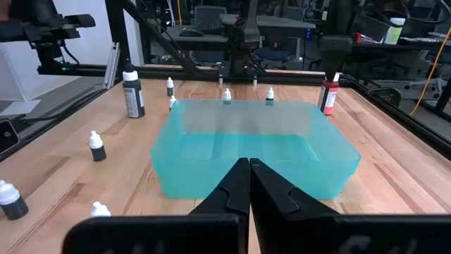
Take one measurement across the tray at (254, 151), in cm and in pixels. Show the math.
Actual span ≈ 24.9 cm
Edges: (151, 148), (356, 149)
Apparent span = √((356 − 151)² + (149 − 148)²) = 205 px
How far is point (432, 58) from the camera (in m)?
3.21
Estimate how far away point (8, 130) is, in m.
0.36
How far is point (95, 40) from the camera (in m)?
2.95
